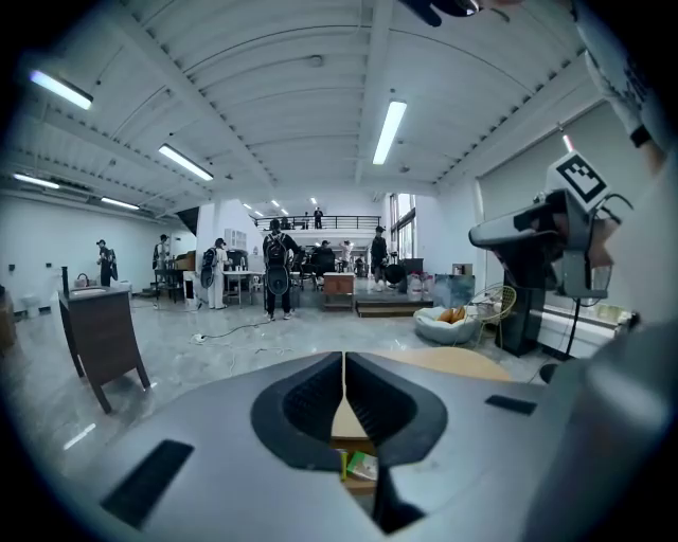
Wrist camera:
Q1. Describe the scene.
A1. A wide-angle view shows a large white room with a glossy floor and strip lights on the ceiling. Several people, some wearing backpacks, stand around tables, and there is a railed upper level at the back. Dark gripper jaws fill the lower foreground, with a black-and-white square marker on a device at the right.

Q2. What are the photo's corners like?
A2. Dark, from the fisheye lens

Q3. Order point [248, 292] and the hall at pixel [278, 270] by distance to the camera: which is closest?
A3. the hall at pixel [278, 270]

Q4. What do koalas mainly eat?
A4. Eucalyptus leaves

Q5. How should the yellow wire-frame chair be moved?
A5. Lift it gently by its frame

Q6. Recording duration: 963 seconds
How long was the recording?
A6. 963 seconds

